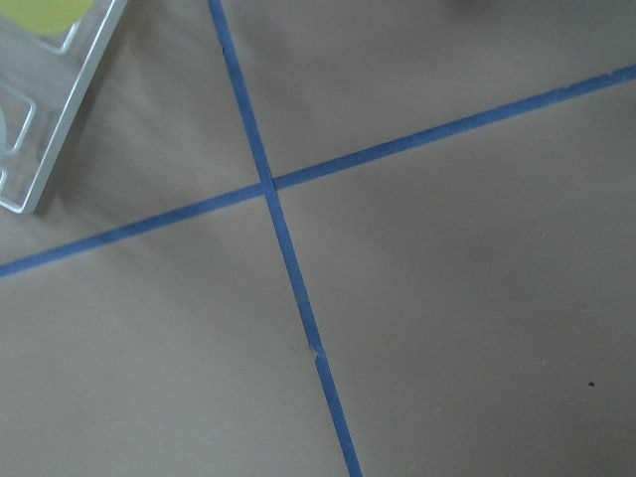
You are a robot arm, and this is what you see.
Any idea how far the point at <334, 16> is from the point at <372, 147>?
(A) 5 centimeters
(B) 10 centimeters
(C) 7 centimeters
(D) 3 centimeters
B
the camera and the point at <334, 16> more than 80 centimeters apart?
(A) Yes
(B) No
B
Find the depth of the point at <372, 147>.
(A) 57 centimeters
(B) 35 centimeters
B
